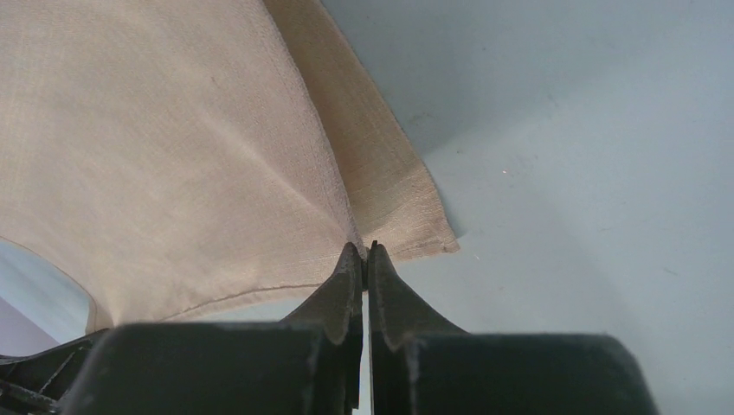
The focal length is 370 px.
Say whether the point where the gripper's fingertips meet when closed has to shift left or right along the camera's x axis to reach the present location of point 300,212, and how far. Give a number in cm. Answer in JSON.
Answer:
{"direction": "left", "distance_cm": 3.6}

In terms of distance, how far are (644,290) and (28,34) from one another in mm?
344

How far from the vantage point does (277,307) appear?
0.276m

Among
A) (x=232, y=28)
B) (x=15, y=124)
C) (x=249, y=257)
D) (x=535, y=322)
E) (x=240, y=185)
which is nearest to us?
(x=232, y=28)

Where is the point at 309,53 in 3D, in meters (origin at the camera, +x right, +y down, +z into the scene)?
(-0.025, -0.062, 0.150)

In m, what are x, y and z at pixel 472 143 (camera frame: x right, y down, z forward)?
(0.040, -0.025, 0.146)

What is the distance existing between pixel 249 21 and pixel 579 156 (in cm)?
13.7

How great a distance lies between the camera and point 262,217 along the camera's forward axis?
0.222 meters

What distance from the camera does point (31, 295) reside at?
1.935 ft

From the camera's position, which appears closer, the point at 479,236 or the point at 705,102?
the point at 705,102

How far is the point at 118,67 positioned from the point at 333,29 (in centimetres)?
13.7

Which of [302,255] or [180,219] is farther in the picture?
[180,219]

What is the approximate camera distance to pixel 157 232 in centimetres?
28.8

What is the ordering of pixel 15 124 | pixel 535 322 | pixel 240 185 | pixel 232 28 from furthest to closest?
1. pixel 15 124
2. pixel 240 185
3. pixel 535 322
4. pixel 232 28

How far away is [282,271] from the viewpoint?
9.63 inches

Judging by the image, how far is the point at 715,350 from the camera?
0.505 feet

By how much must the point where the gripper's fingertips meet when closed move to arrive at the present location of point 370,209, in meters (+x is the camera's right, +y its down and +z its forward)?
(0.002, -0.016, 0.036)

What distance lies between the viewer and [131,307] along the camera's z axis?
0.410 metres

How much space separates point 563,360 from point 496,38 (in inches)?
4.57

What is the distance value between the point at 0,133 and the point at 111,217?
0.338 ft

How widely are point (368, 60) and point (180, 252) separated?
0.228 meters

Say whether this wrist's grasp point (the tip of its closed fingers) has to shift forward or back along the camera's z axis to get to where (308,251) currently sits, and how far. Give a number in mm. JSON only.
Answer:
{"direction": "forward", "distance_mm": 71}

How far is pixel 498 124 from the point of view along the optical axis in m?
0.137

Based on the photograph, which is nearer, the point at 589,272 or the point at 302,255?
the point at 589,272

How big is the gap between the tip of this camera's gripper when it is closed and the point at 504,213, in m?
0.061

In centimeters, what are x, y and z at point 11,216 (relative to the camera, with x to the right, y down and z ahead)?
(-37.6, 0.9, 38.8)

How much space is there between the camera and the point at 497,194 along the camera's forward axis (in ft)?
0.505
